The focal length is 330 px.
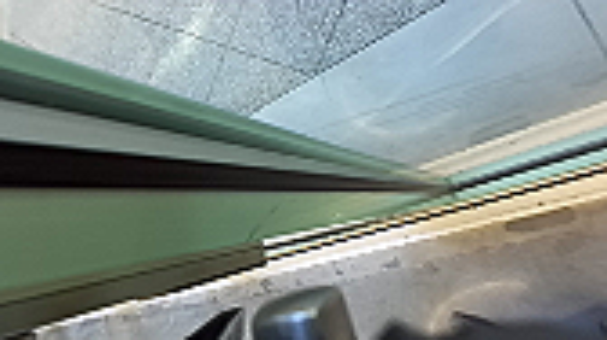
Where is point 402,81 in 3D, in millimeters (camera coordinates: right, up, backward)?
(318, 282, -1037)

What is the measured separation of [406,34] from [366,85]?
0.19m

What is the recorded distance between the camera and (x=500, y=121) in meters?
0.91

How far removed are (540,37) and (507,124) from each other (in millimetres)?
239

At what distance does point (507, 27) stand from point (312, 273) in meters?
1.02

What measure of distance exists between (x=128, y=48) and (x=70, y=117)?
1473mm

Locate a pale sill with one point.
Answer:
[363,247]

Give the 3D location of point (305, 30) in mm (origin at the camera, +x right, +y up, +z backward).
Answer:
(10, 516, -1206)

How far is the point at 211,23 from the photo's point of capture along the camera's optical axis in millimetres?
1304

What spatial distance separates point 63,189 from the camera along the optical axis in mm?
129

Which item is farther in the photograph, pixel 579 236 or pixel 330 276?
pixel 330 276

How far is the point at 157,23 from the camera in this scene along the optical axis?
126.9 centimetres

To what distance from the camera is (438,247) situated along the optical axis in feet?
3.38

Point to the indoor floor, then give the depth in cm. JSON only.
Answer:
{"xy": [511, 280], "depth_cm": 92.4}

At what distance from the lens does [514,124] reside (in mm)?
891

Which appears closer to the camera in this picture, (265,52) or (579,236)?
(579,236)

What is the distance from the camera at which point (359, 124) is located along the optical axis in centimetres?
110.7

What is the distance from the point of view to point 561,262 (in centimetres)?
86.3

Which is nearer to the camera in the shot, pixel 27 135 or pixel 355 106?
pixel 27 135
